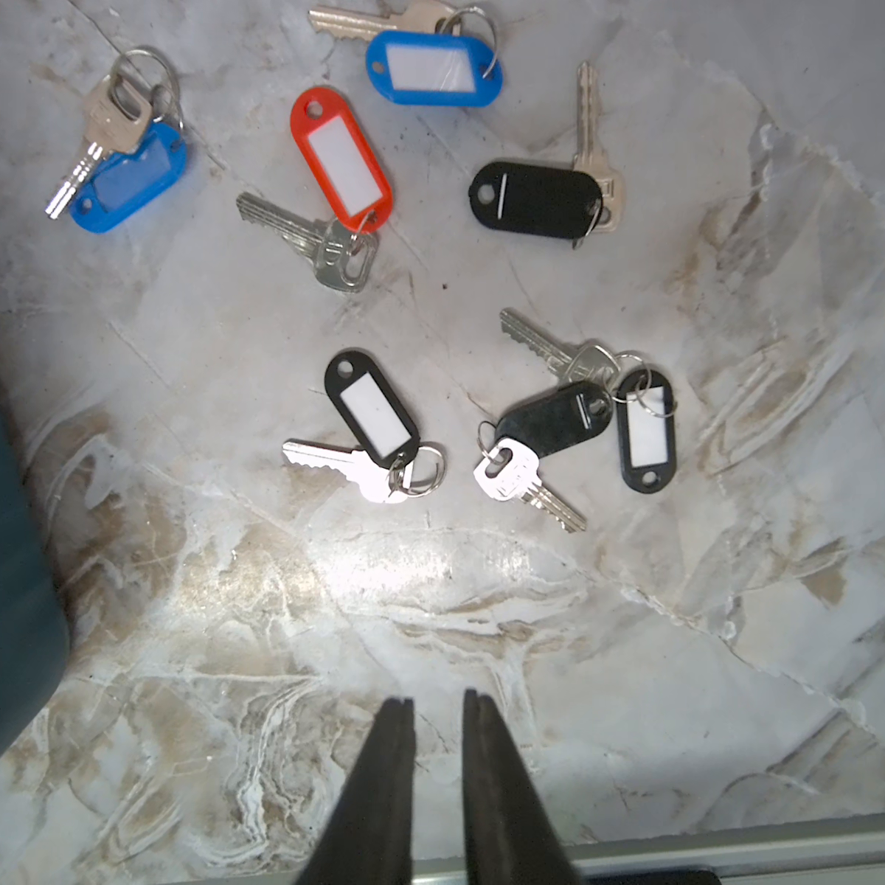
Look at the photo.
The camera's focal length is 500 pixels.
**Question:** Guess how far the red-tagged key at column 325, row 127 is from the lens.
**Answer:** 17.5 cm

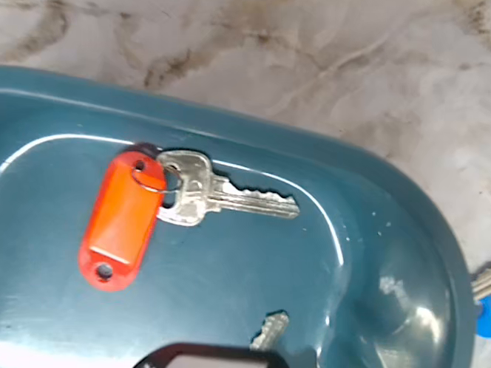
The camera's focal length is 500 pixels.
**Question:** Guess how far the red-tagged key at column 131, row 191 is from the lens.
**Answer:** 16.9 cm

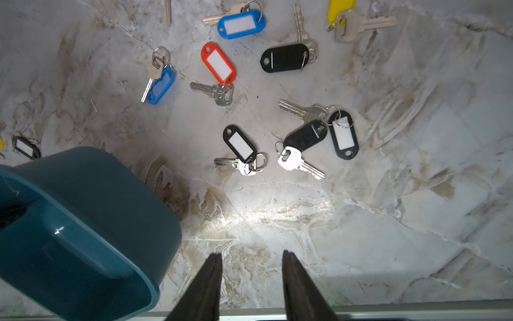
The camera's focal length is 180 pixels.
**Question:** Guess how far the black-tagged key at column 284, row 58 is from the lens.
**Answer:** 18.1 cm

